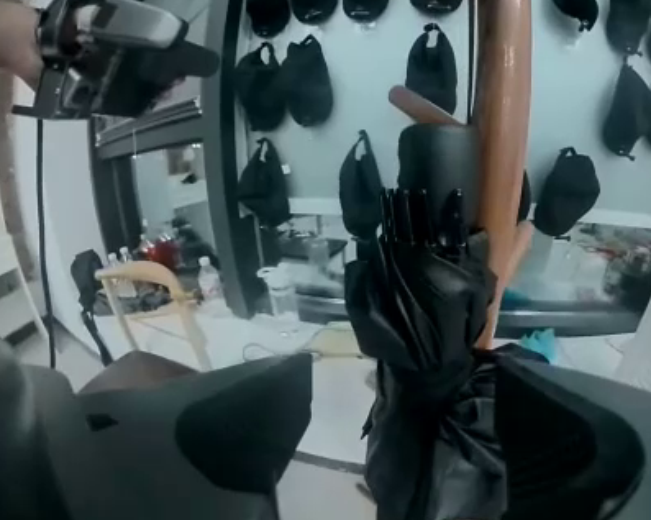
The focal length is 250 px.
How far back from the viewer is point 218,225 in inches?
31.55

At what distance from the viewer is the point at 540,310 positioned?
0.640 m

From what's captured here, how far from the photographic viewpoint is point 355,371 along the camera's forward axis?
64.7 cm

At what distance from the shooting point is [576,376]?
0.139 feet

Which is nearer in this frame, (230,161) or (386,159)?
(386,159)

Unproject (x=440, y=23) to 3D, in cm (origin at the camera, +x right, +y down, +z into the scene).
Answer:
(25.5, -62.3, 43.2)

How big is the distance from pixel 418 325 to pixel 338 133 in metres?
0.691

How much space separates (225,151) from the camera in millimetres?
716

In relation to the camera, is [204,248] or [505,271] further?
[204,248]

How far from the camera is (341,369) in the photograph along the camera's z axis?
66.0cm

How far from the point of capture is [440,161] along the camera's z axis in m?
0.092

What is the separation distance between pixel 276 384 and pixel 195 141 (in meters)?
0.921

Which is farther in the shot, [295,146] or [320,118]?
[295,146]

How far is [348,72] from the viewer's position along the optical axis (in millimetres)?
585

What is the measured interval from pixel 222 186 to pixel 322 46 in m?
0.501

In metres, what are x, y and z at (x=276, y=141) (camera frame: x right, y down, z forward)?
(-0.168, -0.364, 0.750)

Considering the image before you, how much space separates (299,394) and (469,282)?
0.078 metres

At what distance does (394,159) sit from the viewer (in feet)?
2.069

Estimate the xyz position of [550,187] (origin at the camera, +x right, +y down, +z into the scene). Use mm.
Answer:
(572, -184, 450)

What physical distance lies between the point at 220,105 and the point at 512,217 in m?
0.808

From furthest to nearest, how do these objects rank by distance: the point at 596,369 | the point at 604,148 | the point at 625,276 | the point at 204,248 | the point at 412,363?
1. the point at 204,248
2. the point at 625,276
3. the point at 596,369
4. the point at 604,148
5. the point at 412,363

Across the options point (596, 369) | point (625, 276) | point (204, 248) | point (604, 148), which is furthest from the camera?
point (204, 248)

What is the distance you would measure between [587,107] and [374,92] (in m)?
0.614
